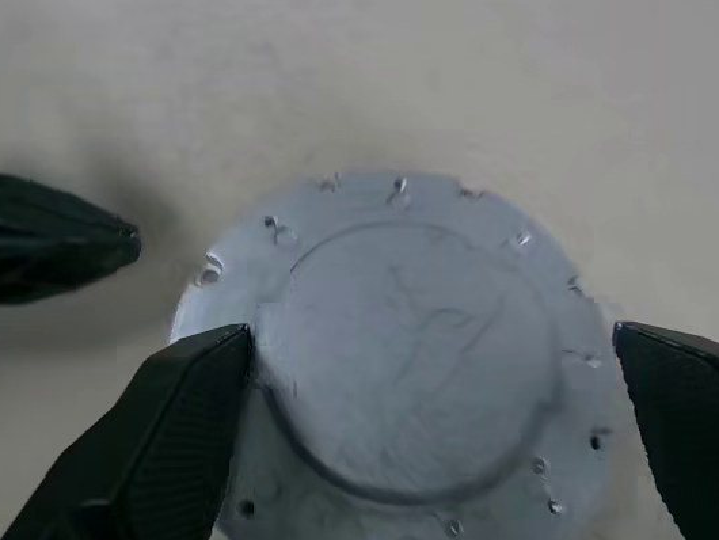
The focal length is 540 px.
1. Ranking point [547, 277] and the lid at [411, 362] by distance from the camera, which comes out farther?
Point [547, 277] is further.
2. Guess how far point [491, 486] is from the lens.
Roughly 9.9 cm.
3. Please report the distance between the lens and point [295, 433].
9.4 cm from the camera.
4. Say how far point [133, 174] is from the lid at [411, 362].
That's roughly 13.4 cm.
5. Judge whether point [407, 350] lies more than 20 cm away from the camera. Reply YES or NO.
NO.
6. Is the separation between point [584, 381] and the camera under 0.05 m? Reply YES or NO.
NO.
